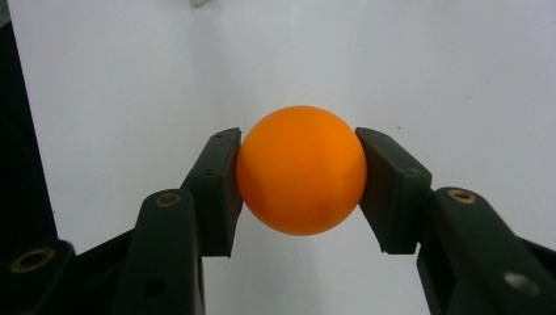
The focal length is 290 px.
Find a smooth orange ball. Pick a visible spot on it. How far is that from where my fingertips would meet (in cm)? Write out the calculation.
Where the fingertips would meet: pixel (300, 173), depth ~ 11.2 cm
Smooth orange ball: pixel (302, 164), depth ~ 8.6 cm
Ahead = object depth - fingertip depth = 8.6 - 11.2 = -2.6 cm
Right of the fingertips ~ -0.1 cm
Down from the fingertips ~ -0.4 cm
Straight-line distance = sqrt(ahead**2 + right**2 + down**2) = sqrt((-2.6)**2 + (-0.1)**2 + (-0.4)**2) = 2.6 cm
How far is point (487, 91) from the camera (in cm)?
22.1
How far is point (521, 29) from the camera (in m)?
0.22
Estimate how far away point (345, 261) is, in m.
0.22
